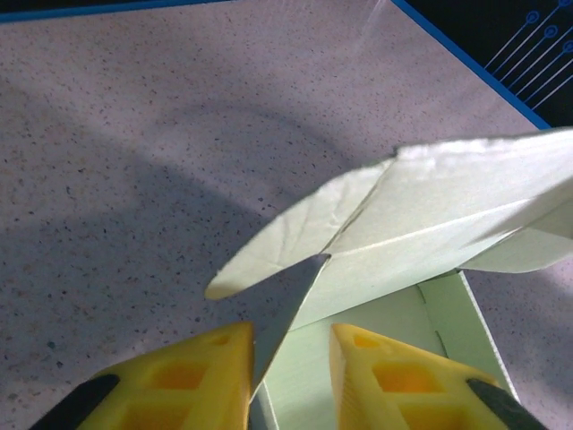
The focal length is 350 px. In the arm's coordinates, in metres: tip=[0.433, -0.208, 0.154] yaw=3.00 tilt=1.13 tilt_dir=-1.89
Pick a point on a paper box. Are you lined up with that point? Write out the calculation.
Paper box: pixel (478, 203)
Going straight down, the gripper lands at: (208, 406)
Gap right in the image ~ 0.051 m
Gap up in the image ~ 0.040 m
Image right, in the arm's axes = (cos(yaw), sin(yaw)) = (cos(3.00), sin(3.00)) = (-0.990, 0.141)
Image up, in the arm's axes = (-sin(yaw), cos(yaw)) = (-0.141, -0.990)
Move = gap right * image right + gap up * image up = 0.051 * (-0.990, 0.141) + 0.040 * (-0.141, -0.990) = (-0.056, -0.032) m
Goal = tip + move = (0.433, -0.208) + (-0.056, -0.032) = (0.377, -0.240) m
Length of the move = sqrt((-0.056)**2 + (-0.032)**2) = 0.064 m
Lined up (within 0.02 m)? 0.064 >= 0.02, so no
